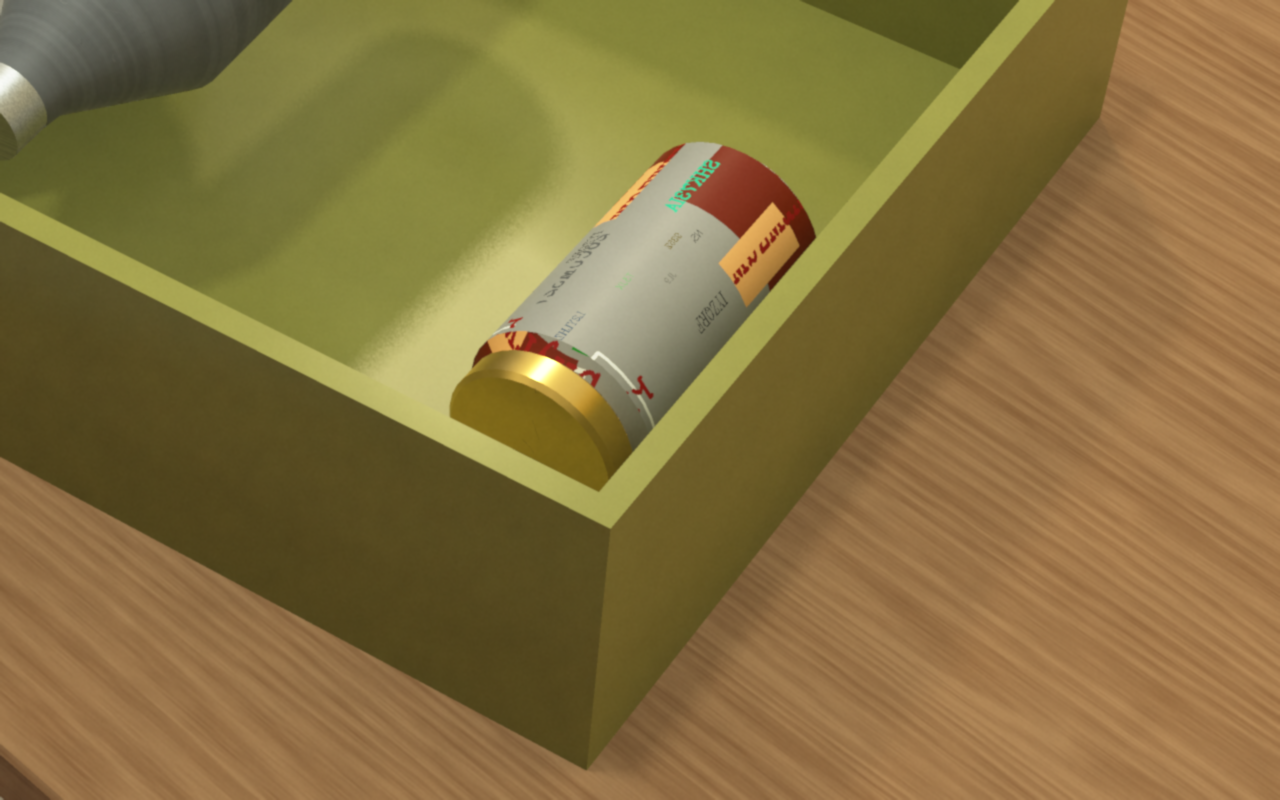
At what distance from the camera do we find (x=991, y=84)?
3.453 ft

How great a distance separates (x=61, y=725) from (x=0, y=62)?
0.221 m

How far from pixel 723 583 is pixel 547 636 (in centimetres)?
10.2

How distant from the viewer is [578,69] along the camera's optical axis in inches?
47.83

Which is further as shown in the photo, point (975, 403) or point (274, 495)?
point (975, 403)

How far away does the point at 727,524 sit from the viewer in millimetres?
997

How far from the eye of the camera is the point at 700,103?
3.956ft

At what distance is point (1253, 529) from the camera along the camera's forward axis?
1070 millimetres

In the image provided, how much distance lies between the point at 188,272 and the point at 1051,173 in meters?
0.344

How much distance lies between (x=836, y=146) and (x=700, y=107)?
0.058 meters

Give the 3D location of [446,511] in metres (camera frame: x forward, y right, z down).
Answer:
(0.928, -0.060, 0.035)

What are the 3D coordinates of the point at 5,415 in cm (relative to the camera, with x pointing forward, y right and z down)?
(103.2, -21.9, 0.5)

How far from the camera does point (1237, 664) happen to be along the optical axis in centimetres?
102.6

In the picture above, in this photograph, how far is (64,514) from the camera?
40.73 inches

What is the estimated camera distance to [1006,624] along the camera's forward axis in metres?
1.031

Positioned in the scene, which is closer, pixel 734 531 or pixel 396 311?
pixel 734 531
